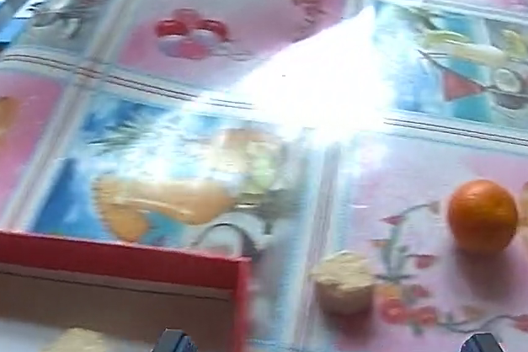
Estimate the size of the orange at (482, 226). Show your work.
Physical size ≈ 3.2 cm
Edge pixels: (482, 179), (482, 253)
Apparent size = 253 - 179 = 74 px
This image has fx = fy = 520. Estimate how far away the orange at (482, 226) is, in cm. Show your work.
Depth = focal length × physical size / apparent size = 520 × 3.2 / 74 = 22.5 cm
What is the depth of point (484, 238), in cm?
21.5
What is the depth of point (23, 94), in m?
0.26
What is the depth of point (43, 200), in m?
0.23
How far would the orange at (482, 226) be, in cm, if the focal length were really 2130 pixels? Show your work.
Depth = focal length × physical size / apparent size = 2130 × 3.2 / 74 = 92.1 cm
